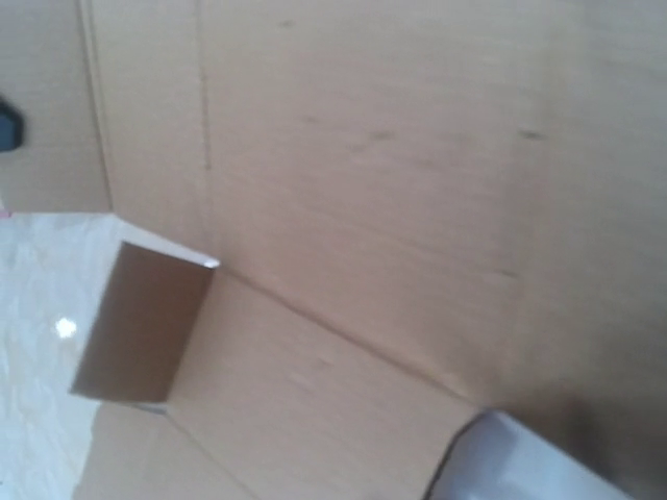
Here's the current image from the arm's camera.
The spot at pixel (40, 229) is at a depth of 256 mm.
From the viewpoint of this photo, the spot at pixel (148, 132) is 186 mm away.
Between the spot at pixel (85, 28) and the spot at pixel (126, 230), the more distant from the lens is the spot at pixel (126, 230).
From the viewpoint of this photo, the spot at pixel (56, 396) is 237 mm away.
